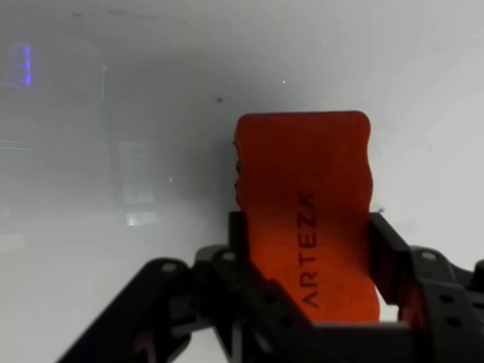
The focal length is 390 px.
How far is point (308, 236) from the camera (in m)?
0.151
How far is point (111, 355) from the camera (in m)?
0.084
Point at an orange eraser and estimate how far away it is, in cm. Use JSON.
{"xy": [306, 154], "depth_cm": 15.3}
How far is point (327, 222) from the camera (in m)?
0.152
